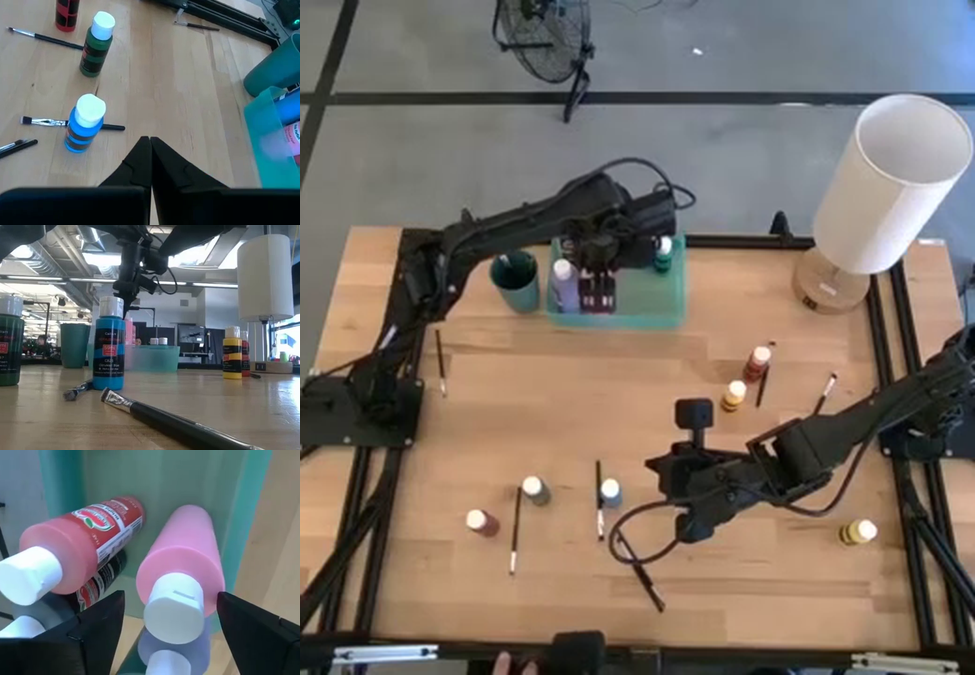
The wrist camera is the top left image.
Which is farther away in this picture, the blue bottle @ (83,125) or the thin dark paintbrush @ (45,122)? The thin dark paintbrush is deeper.
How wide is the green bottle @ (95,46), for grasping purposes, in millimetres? It's about 32 millimetres across.
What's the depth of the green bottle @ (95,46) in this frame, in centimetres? It's 26.1 centimetres away.
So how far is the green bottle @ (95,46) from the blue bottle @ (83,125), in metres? 0.121 metres
